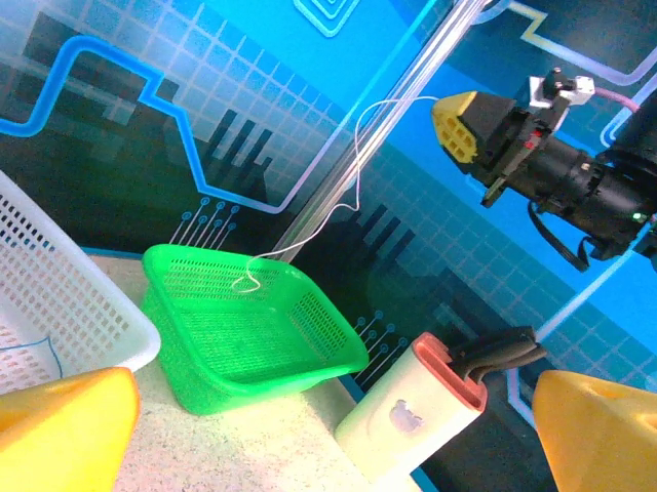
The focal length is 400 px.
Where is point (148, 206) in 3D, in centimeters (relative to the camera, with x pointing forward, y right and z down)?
(66.6, -30.2, -6.5)

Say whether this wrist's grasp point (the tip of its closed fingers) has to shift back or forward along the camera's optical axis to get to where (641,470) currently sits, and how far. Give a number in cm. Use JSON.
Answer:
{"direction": "back", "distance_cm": 3.0}

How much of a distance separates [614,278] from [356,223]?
0.472 metres

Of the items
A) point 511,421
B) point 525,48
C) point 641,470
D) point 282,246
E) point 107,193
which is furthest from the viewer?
point 282,246

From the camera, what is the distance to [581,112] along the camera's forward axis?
0.651m

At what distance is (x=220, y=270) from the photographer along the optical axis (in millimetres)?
673

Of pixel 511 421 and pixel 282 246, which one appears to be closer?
pixel 511 421

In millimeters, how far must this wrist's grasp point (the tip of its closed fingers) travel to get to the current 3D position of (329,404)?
645

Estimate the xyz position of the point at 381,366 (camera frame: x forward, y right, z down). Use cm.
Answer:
(79.8, 10.6, 24.2)

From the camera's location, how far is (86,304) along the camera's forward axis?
0.432 metres

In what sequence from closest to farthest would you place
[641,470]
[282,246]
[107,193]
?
[641,470] < [107,193] < [282,246]

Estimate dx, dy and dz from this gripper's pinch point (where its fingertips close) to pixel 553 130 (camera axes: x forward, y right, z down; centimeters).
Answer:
(22.4, 17.9, -12.6)

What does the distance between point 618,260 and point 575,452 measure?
0.655m

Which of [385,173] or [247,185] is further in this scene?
[385,173]

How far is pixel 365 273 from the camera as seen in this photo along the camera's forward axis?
2.775ft

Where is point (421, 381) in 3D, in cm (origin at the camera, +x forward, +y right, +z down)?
(55.8, 13.0, 19.1)

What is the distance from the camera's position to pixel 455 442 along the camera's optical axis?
0.699 m

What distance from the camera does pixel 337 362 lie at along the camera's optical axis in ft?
2.381

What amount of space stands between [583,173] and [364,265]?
1.803ft

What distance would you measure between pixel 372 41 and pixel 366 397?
0.612m

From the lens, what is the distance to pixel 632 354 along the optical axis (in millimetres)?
580

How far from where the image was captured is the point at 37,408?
71 mm

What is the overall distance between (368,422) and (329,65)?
0.594 meters

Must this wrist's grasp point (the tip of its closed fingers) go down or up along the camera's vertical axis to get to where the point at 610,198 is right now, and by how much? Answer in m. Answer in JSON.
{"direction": "up", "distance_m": 0.073}

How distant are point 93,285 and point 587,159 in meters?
0.496

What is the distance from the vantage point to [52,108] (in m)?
0.488

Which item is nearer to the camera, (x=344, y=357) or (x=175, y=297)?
(x=175, y=297)
